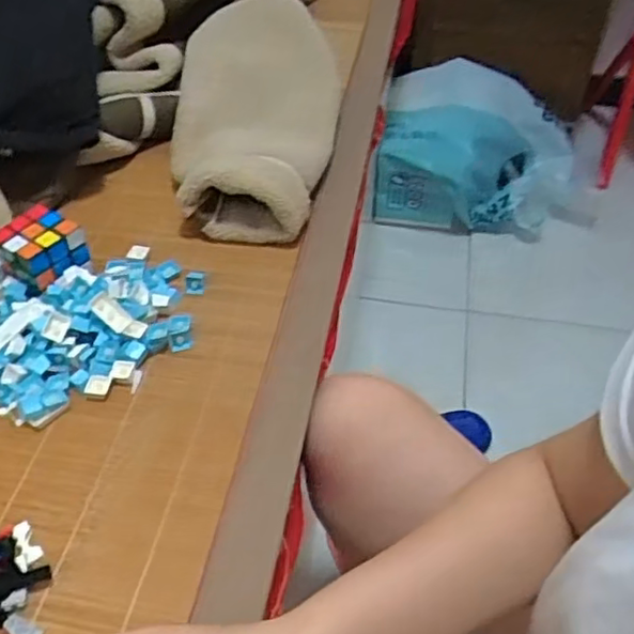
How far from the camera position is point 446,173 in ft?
4.531

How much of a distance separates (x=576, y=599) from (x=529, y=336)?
3.423 feet

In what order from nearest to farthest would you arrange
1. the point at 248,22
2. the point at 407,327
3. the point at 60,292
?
1. the point at 60,292
2. the point at 248,22
3. the point at 407,327

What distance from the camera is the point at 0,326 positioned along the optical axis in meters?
0.602

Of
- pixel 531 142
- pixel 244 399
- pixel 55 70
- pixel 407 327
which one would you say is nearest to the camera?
pixel 244 399

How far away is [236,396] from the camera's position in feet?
1.864

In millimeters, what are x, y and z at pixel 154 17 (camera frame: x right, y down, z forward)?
(-205, -378, 864)

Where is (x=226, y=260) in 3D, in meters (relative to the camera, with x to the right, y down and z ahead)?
(-0.092, -0.057, 0.692)

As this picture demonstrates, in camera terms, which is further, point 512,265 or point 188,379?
point 512,265

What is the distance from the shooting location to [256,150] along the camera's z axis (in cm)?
73.1

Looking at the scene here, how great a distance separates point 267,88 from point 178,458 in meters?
0.505

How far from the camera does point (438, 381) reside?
4.338 feet

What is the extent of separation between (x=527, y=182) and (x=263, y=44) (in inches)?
32.55

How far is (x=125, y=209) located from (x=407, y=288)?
729mm

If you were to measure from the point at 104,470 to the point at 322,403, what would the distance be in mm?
179

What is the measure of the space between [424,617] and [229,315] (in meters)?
0.341

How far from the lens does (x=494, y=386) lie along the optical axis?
132.3 centimetres

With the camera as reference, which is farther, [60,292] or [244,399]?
[60,292]

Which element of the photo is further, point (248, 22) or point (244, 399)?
point (248, 22)

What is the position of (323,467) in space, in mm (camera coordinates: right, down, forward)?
(5, 125, 573)

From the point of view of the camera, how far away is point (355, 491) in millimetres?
567

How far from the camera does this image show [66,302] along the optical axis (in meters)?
0.630

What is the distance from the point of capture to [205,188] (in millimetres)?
675
